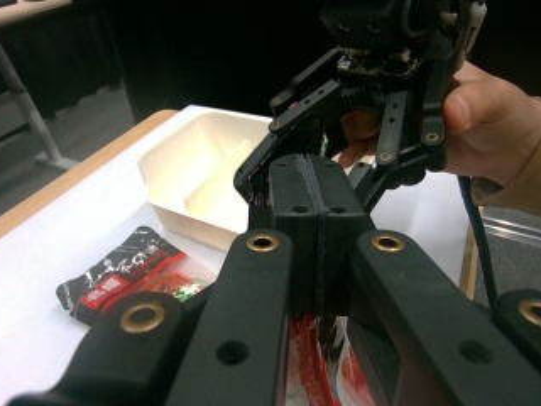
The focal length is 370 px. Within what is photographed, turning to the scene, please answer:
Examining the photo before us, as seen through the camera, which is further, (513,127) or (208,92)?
(208,92)

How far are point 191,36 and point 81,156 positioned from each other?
92.6 centimetres

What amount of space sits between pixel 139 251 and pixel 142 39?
4.209ft

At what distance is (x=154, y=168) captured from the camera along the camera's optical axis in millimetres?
422

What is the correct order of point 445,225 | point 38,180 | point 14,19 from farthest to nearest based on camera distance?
point 38,180 → point 14,19 → point 445,225

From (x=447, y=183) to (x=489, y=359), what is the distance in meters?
0.456

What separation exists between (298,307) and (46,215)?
0.497 meters

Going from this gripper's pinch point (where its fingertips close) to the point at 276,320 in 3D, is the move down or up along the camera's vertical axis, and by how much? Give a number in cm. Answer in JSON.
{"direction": "down", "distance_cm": 2.3}

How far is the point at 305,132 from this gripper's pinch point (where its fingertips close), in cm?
11.7

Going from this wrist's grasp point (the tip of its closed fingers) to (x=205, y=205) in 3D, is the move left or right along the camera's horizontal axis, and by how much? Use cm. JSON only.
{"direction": "left", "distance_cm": 8.1}

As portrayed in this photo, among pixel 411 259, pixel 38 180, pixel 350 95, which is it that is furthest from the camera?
pixel 38 180

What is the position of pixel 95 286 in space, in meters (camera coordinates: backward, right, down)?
(-0.369, -0.175, 0.084)

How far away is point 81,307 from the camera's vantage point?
34.7 cm

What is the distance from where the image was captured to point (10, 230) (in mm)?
481

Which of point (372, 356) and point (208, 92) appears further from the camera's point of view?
point (208, 92)

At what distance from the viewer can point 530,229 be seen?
51.66 inches

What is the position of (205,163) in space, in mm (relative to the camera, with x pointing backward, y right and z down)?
(-491, -86, -53)

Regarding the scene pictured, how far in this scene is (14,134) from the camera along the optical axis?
206.5cm

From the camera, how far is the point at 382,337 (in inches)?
2.90

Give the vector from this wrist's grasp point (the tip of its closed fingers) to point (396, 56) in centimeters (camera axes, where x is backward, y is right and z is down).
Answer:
(-9.0, 6.2, -7.5)

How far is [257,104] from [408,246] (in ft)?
4.363

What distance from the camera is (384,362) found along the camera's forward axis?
0.072m

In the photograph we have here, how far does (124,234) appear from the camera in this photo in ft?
1.449

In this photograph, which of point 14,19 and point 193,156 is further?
point 14,19

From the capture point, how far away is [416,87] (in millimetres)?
193

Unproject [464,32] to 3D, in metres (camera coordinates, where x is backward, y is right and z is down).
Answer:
(-0.193, 0.103, -0.091)

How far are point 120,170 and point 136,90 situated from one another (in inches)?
42.46
